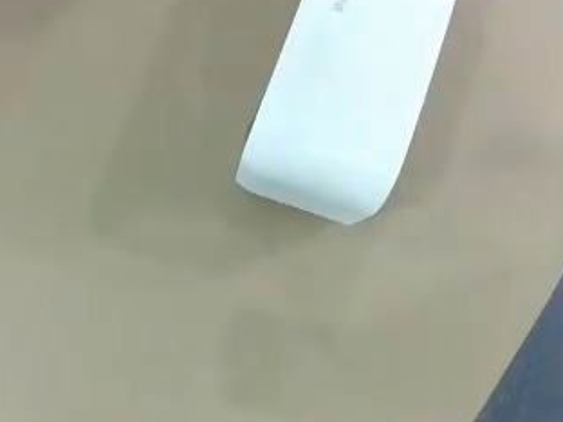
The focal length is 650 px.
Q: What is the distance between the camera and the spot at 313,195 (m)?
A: 0.212 m
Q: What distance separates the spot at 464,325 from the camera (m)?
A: 0.268 m
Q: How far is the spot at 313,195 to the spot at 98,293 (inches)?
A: 4.0 in
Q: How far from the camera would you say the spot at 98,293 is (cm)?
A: 25.5 cm
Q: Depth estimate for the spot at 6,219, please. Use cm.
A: 25.5 cm
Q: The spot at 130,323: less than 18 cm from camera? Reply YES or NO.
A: NO
